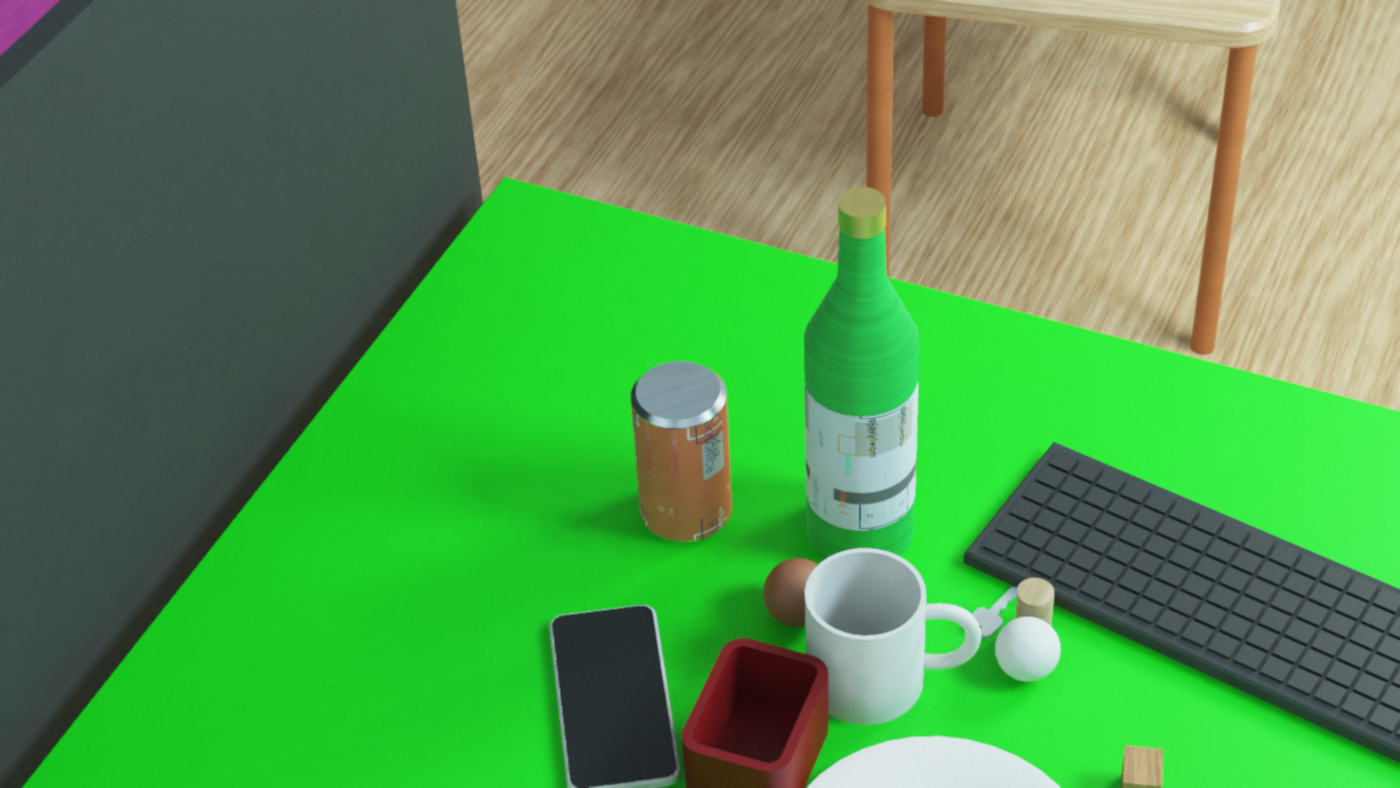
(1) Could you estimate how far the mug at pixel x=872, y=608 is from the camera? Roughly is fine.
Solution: about 1.6 metres
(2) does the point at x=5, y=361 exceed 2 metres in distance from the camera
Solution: no
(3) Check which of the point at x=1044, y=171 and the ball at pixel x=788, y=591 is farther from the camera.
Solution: the point at x=1044, y=171
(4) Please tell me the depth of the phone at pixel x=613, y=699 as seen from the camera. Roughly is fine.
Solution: about 1.6 metres
